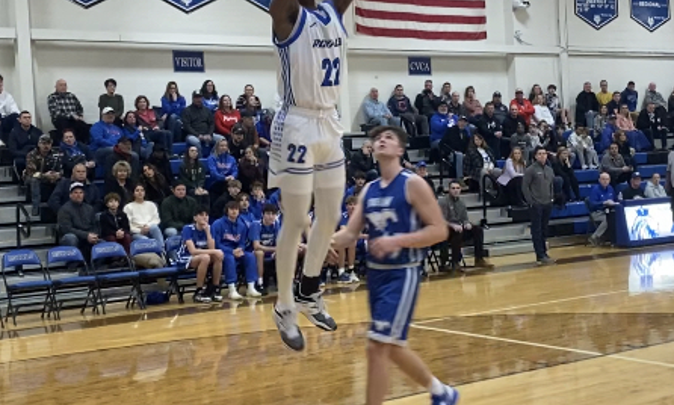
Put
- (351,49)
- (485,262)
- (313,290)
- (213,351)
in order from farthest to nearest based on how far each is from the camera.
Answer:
(351,49) > (485,262) > (213,351) > (313,290)

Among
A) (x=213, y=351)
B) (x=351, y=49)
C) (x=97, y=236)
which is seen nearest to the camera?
(x=213, y=351)

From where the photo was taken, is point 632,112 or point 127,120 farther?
point 632,112

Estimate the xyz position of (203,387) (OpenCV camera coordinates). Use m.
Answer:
(-0.91, 1.26, 6.44)

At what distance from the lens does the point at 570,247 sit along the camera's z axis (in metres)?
15.9

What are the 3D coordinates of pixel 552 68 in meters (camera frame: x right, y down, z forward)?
(4.76, -2.95, 20.37)

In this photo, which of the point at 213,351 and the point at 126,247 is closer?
the point at 213,351

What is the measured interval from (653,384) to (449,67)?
1414cm

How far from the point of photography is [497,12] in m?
20.0

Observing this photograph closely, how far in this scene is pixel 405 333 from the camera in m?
4.74

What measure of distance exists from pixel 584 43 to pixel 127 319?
46.5 feet

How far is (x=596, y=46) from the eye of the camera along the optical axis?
21.1m

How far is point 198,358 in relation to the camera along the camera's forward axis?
24.7ft

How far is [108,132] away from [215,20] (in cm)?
388

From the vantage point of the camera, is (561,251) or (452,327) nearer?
(452,327)

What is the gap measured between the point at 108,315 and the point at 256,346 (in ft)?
10.9

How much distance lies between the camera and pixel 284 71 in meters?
4.60

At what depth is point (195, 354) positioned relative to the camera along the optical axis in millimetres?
7739

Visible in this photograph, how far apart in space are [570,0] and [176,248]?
41.4ft

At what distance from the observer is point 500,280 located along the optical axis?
1205cm

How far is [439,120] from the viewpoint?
17071mm

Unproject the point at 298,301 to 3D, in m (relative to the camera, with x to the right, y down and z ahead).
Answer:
(-0.21, 0.53, 5.05)

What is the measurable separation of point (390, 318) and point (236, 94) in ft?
42.2
